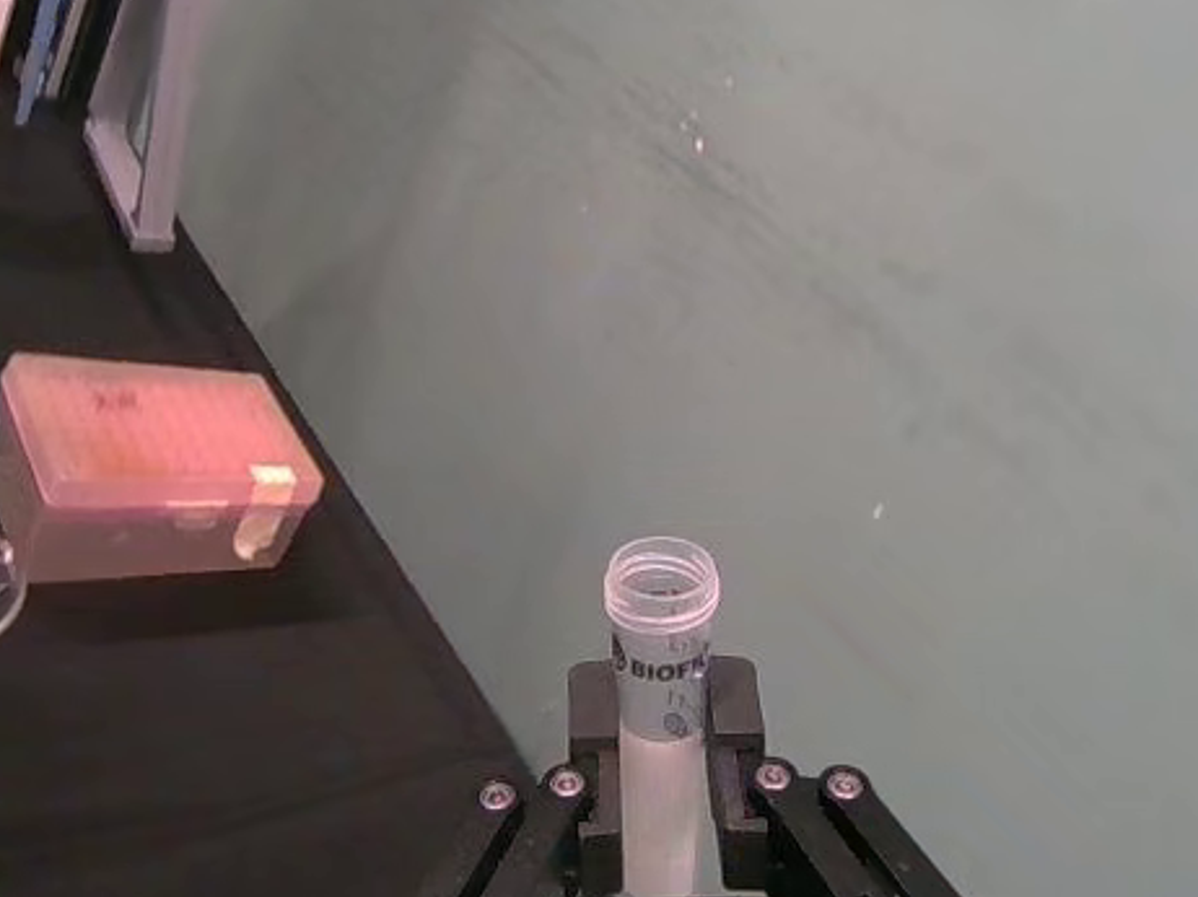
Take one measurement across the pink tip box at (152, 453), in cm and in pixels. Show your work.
Real size ≈ 9.2 cm
Opposite edges: (142, 575), (160, 365)
Apparent size = √((160 − 142)² + (575 − 365)²) = 211 px
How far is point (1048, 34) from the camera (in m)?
0.674
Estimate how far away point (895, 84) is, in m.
0.744
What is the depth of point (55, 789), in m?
0.337
